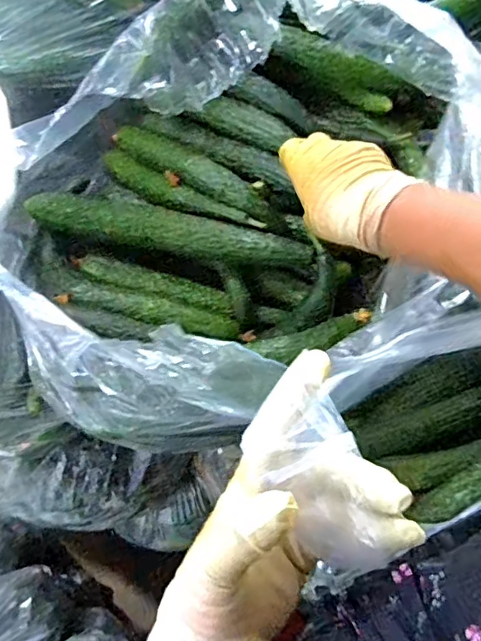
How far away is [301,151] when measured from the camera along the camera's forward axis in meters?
0.469

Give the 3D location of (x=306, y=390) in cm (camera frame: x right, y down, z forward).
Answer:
(3.7, 3.9, 29.8)

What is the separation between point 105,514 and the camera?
2.290 feet

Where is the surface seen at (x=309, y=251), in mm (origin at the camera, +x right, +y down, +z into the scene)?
(65, -65, 497)

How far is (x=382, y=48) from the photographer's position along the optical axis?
491mm

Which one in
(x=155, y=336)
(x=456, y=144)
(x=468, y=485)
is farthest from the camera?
(x=456, y=144)

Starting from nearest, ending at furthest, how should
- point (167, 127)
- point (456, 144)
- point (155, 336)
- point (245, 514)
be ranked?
point (245, 514) → point (155, 336) → point (456, 144) → point (167, 127)

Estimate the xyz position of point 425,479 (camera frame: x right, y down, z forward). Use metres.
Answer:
(0.160, 0.138, 0.463)

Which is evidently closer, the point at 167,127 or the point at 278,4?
the point at 278,4

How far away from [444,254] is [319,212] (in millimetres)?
114

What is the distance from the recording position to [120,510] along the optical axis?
0.704 m

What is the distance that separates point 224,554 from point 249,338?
318 millimetres

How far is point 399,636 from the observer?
24.7cm

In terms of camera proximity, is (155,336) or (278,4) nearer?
(155,336)

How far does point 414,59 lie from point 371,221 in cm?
19.7

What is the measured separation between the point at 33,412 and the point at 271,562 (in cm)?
37.9

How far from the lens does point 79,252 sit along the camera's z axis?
1.860 feet

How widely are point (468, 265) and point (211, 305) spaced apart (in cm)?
27.7

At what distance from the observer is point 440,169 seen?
485 mm

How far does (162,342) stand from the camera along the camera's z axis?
376mm

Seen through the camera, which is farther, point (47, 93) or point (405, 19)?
point (47, 93)

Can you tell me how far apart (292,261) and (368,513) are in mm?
275

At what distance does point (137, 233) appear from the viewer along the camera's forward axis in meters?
0.536
